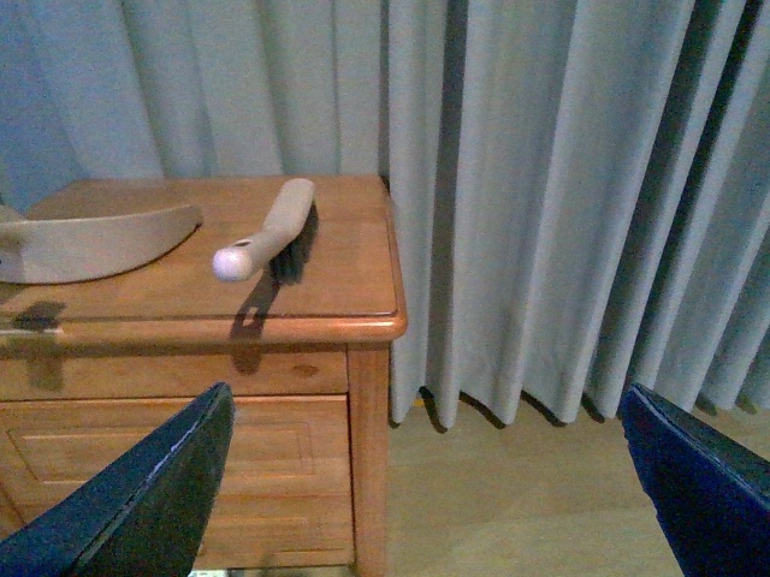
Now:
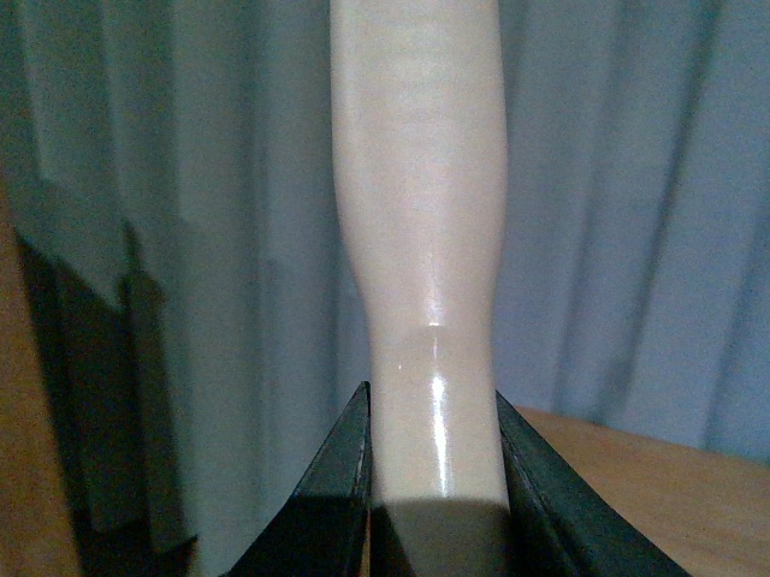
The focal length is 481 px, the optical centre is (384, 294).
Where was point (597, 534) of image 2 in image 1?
on the gripper
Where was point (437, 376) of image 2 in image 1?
moved
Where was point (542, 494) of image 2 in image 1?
on the gripper
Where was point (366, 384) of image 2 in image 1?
on the gripper
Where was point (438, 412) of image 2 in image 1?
moved
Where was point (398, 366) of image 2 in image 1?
moved
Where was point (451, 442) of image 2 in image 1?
moved
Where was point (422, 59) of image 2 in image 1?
out of view
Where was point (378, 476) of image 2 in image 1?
moved
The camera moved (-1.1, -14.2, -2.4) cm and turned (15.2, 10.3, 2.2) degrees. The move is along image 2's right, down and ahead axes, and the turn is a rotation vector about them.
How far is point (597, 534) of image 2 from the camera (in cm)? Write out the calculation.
Same point in image 1: it moves with the camera, so can't triangulate
Depth ≈ 6.3 cm
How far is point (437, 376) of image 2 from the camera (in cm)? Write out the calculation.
Same point in image 1: it moved, so can't triangulate
Depth ≈ 8.2 cm
